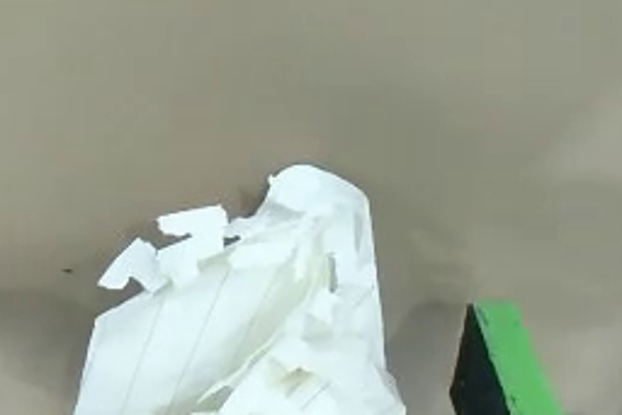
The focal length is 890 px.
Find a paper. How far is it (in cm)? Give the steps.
Location: (236, 387)
Edge pixels: (88, 349), (403, 412)
Size in pixels = sqrt((403 - 88)^2 + (412 - 349)^2) = 321 px
True size: about 5.3 cm
Depth = focal length * true size / size in pixels = 890 * 5.3 / 321 = 14.7 cm
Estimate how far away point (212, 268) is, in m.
0.137
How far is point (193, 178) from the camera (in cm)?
13.6
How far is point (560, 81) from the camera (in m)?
0.134
